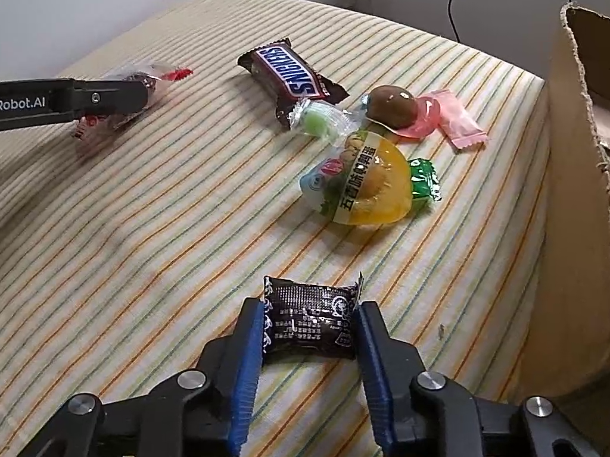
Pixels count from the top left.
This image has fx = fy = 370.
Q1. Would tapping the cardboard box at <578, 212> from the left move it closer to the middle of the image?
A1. No.

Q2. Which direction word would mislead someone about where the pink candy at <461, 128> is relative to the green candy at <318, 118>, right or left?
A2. Left.

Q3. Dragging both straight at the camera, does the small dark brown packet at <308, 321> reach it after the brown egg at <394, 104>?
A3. No.

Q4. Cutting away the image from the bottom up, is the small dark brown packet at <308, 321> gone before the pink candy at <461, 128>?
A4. Yes.

